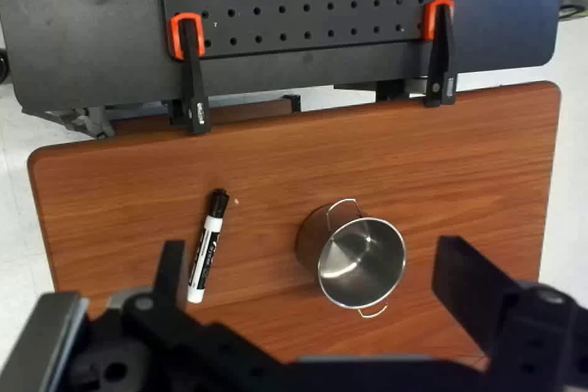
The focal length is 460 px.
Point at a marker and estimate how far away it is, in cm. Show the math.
Location: (209, 239)
Edge pixels: (191, 302), (222, 189)
Size in the image = sqrt((222 - 191)^2 + (302 - 189)^2) = 117 px
Real size ≈ 12.8 cm
Distance from the camera = focal length * real size / size in the image = 460 * 12.8 / 117 = 50.3 cm
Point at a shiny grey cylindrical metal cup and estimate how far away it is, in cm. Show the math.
Location: (350, 246)
Edge pixels: (303, 222), (395, 286)
Size in the image = sqrt((395 - 303)^2 + (286 - 222)^2) = 112 px
Real size ≈ 12.6 cm
Distance from the camera = focal length * real size / size in the image = 460 * 12.6 / 112 = 51.8 cm
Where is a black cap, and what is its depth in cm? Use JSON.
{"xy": [220, 197], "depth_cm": 46.2}
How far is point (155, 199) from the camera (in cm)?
45.7
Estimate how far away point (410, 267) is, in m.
0.559
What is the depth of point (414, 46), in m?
0.487
